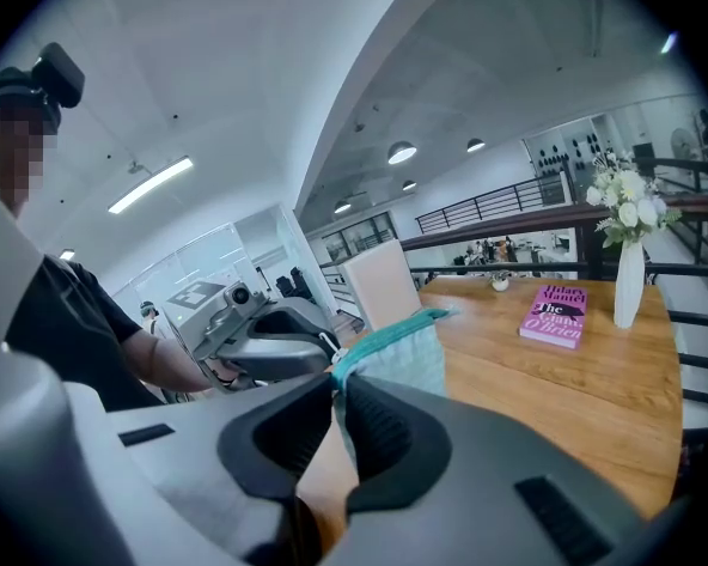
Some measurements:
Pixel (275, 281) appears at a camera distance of 4.8 m.
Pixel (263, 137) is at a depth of 2.3 m.
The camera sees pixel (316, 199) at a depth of 4.8 m.
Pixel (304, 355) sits 0.1 m from the camera.
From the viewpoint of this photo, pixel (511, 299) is 0.5 m away.
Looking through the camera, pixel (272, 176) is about 2.7 m away.
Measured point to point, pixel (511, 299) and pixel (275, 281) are 5.0 m apart.
